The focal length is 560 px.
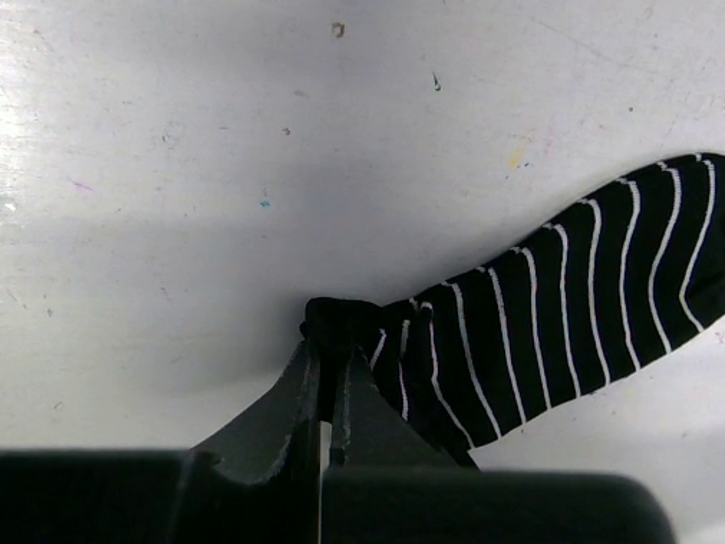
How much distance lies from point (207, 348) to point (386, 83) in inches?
3.11

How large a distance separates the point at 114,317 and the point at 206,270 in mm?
24

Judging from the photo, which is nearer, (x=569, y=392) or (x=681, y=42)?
(x=681, y=42)

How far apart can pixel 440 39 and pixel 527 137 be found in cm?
3.6

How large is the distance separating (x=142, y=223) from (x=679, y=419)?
24.2 centimetres

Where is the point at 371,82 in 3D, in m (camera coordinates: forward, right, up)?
(0.123, 0.002, 0.041)

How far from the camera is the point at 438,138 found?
0.136 metres

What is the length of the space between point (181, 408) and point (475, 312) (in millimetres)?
87

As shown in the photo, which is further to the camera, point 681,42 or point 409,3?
point 681,42

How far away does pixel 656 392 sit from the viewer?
0.231 meters

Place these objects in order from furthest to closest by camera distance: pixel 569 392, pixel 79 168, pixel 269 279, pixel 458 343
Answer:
1. pixel 569 392
2. pixel 458 343
3. pixel 269 279
4. pixel 79 168

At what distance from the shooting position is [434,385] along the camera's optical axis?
6.73 inches

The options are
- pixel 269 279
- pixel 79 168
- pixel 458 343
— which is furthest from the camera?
pixel 458 343

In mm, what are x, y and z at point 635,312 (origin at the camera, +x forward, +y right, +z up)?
(184, 89, -13)

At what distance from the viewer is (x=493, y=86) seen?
5.24 inches

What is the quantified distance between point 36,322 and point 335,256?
0.071m

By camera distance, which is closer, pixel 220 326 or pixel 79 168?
pixel 79 168

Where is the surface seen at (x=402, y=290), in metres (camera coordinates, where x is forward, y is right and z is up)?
(0.157, 0.011, -0.005)

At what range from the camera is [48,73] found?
10.2 centimetres

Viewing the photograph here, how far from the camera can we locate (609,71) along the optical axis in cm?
14.2

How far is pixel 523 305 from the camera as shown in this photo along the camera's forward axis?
0.167 m

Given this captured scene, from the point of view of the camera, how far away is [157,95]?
4.33 inches

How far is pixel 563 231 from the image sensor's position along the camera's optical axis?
16.0 cm
